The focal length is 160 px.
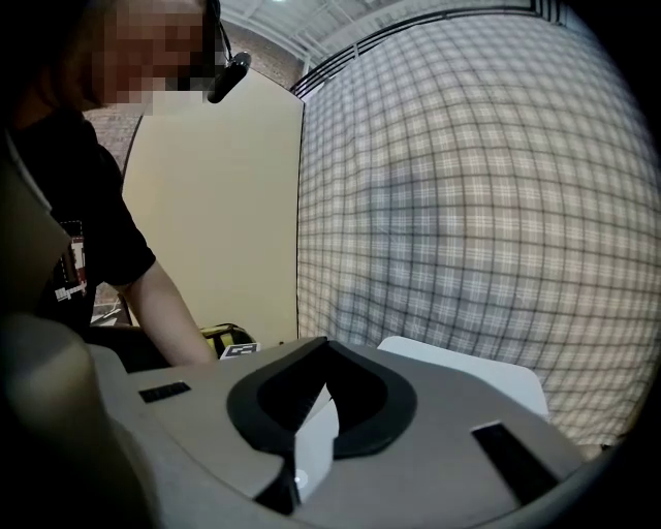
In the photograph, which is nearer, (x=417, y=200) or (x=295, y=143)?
(x=417, y=200)

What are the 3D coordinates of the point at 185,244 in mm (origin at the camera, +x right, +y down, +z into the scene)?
(-584, -74, 491)

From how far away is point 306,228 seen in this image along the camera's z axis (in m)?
0.857

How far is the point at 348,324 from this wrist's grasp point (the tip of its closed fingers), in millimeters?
564

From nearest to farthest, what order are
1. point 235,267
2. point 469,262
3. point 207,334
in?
1. point 469,262
2. point 207,334
3. point 235,267

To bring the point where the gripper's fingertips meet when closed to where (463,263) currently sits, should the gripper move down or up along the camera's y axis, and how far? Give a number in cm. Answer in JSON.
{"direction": "up", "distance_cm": 5.0}

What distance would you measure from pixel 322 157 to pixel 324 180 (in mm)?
137

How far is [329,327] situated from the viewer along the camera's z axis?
71.9 centimetres

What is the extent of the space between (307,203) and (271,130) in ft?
1.582

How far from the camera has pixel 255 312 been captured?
2.530 ft

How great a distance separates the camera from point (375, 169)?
0.499 metres

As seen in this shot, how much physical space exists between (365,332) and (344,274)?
250mm

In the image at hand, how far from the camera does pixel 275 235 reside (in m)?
0.820

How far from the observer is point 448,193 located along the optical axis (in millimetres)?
342

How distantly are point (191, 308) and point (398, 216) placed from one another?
87.9cm

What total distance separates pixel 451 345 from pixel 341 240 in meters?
0.539

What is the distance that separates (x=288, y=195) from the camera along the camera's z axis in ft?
2.804

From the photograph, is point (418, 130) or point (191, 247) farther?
point (191, 247)

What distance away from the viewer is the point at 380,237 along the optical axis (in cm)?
50.9

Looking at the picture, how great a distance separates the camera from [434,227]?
382 mm

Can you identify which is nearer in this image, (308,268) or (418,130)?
(418,130)

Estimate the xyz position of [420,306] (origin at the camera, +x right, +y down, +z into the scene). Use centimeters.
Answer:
(26.9, 13.0, 42.0)

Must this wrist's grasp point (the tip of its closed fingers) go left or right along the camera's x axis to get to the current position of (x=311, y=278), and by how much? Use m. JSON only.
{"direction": "left", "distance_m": 0.099}

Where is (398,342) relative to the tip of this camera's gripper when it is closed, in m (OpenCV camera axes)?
(0.179, 0.150, 0.249)

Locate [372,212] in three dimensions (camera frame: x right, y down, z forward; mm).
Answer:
(146, -178, 525)

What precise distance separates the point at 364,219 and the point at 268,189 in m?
0.548

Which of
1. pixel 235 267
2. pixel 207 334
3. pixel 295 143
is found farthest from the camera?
pixel 295 143
